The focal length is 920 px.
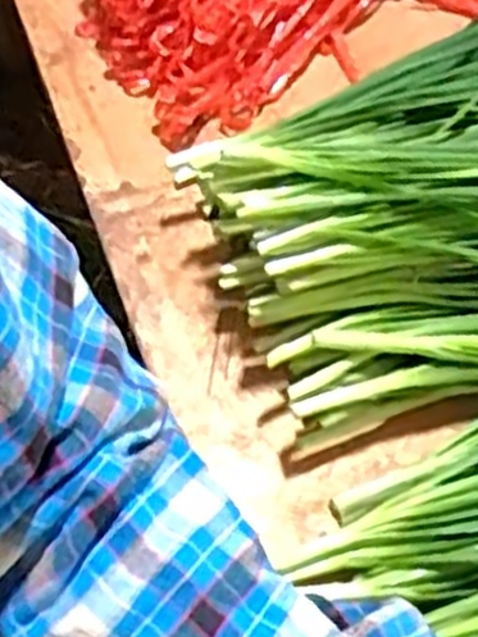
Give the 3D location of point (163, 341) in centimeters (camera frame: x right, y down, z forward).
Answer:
(-3.8, 1.1, 46.9)

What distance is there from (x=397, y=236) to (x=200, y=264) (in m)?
0.124

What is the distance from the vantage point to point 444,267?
16.95 inches

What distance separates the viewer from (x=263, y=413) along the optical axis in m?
0.446

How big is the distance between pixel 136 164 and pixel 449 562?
271 millimetres

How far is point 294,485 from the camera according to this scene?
0.431 metres

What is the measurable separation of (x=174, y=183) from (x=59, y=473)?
23.6cm

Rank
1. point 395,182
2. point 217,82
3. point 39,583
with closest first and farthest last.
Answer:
point 39,583, point 395,182, point 217,82

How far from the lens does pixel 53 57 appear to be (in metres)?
0.555

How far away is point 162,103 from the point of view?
1.722 feet

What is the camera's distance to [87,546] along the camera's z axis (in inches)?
12.50

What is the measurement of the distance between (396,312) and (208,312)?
0.324 ft

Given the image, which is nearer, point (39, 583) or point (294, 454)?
point (39, 583)

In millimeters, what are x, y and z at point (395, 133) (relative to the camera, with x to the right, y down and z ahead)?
(79, -93, 457)

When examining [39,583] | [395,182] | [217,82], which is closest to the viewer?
[39,583]

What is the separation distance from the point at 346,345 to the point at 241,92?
0.197 meters

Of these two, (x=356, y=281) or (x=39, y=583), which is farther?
(x=356, y=281)

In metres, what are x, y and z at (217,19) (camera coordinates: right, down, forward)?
(-0.013, -0.180, 0.544)

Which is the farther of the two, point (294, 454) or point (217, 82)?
point (217, 82)

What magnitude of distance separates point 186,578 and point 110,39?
344 millimetres

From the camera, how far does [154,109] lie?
53.1 cm

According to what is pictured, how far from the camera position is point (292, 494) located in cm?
42.9

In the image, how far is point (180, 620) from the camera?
1.024ft
